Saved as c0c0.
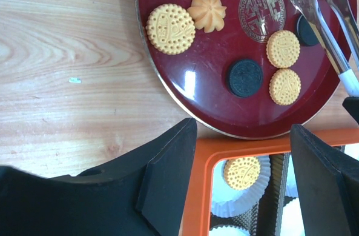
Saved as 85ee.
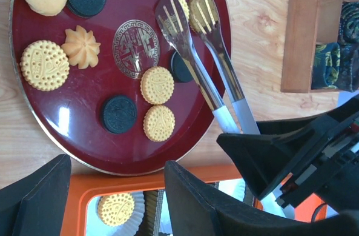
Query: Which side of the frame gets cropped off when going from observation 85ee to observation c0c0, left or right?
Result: right
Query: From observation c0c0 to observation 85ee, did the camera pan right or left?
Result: right
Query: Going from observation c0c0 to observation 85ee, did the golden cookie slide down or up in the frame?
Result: down
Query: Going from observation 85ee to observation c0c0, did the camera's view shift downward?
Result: yes
